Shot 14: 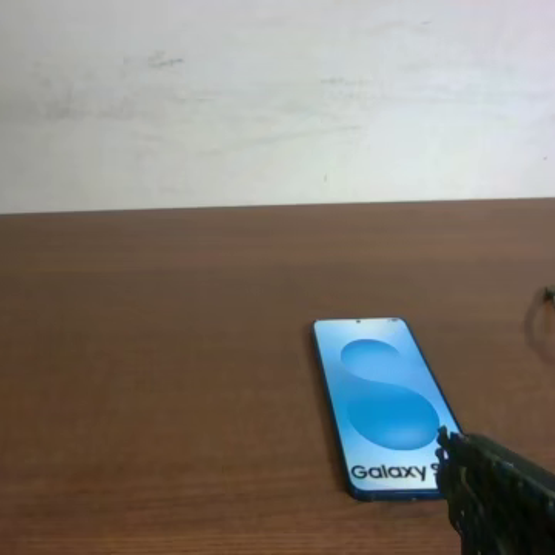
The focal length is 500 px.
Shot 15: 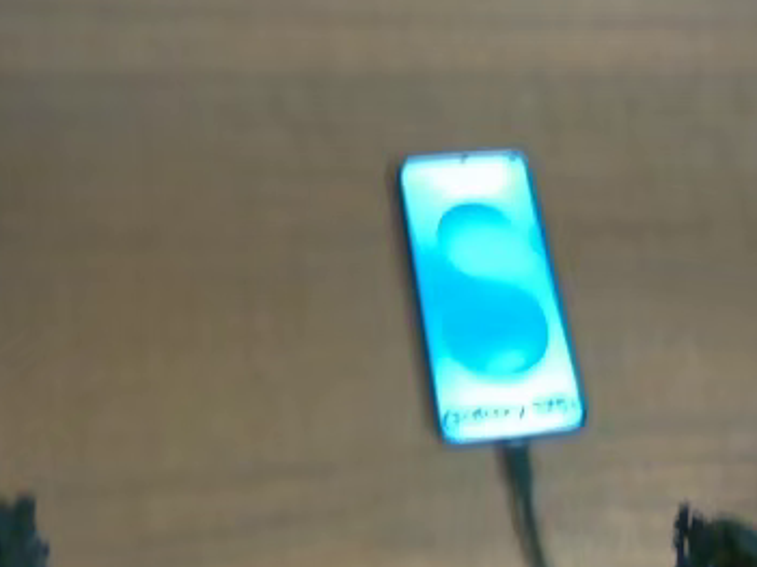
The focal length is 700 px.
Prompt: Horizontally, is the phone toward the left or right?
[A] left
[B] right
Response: B

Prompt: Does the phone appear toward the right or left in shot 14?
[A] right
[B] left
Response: A

